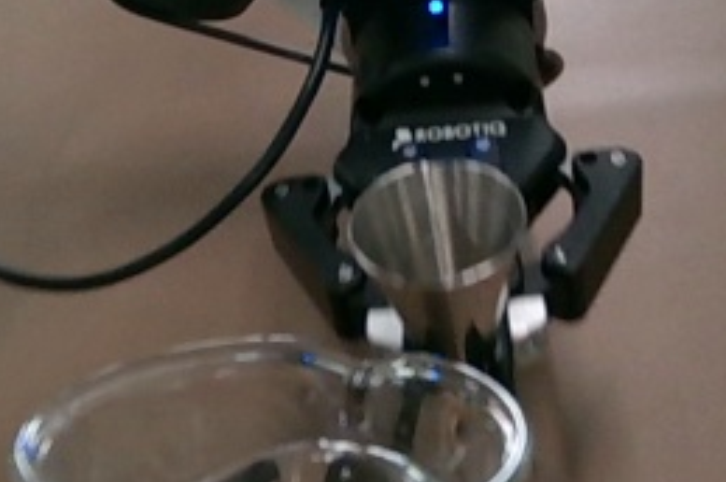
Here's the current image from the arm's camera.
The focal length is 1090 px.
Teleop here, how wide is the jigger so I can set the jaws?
about 0.047 meters
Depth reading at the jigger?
about 0.308 meters
